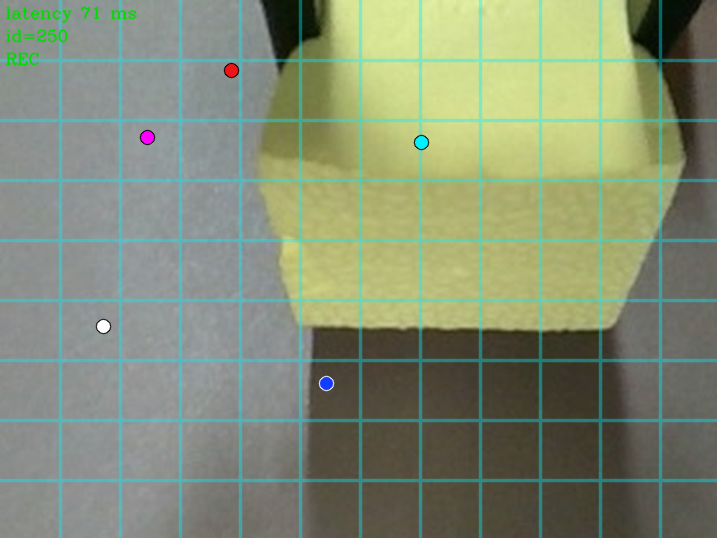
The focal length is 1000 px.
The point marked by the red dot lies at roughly 243 millimeters from the camera.
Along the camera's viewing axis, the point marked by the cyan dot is 134 millimeters out.
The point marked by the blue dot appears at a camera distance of 200 millimeters.
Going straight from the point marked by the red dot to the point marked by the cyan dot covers 120 millimeters.
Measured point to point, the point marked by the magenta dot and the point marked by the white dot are 49 millimeters apart.
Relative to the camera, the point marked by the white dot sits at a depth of 206 millimeters.
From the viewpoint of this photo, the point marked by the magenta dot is 232 millimeters away.
